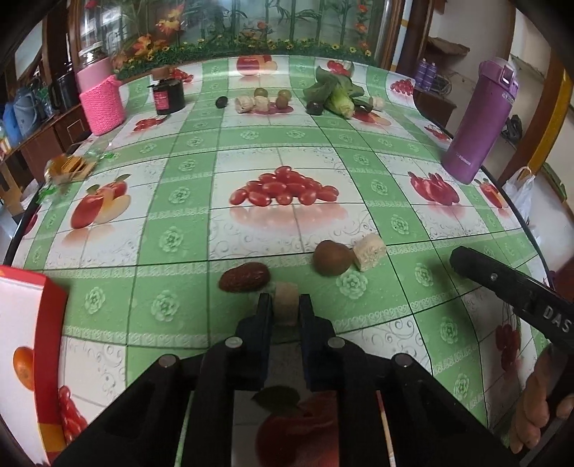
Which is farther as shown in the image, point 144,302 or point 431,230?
point 431,230

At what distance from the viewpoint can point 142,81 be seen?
330 millimetres

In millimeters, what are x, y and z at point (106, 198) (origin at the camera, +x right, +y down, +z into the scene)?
(-188, -46, 173)

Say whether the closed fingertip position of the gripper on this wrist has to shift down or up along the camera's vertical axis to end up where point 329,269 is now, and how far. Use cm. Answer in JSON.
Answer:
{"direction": "up", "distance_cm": 1.9}

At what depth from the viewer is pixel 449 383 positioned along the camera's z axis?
0.326 ft

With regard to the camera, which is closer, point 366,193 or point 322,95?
point 366,193

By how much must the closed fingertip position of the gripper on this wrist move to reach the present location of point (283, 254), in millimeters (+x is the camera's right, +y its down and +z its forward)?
(-1, -27, 22)

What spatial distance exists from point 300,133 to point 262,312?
9.26 inches

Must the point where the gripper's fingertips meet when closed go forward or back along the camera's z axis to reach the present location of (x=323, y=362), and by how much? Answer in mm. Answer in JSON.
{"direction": "back", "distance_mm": 59}

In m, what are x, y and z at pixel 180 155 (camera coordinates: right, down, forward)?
(-0.118, -0.098, 0.216)

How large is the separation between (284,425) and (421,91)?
5.093 feet

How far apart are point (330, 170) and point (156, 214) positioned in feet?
0.562

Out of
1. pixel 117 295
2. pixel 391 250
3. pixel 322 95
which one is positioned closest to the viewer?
pixel 117 295

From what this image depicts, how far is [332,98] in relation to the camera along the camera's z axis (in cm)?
30.0

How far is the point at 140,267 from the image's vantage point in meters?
0.136

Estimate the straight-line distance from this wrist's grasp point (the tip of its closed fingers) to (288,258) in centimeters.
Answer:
3.2

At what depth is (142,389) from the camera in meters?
0.049

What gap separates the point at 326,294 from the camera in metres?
0.138

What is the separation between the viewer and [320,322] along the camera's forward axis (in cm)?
9.3

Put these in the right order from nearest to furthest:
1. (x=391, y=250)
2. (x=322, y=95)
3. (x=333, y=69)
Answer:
(x=391, y=250)
(x=322, y=95)
(x=333, y=69)

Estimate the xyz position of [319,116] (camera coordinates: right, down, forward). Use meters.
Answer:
(0.053, -0.197, 0.304)

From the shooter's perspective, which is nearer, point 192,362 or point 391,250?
point 192,362

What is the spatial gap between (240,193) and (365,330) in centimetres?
14.3

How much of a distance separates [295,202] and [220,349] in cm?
13.5

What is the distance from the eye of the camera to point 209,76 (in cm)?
36.4

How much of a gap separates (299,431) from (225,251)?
0.407 feet

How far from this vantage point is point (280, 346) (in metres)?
0.116
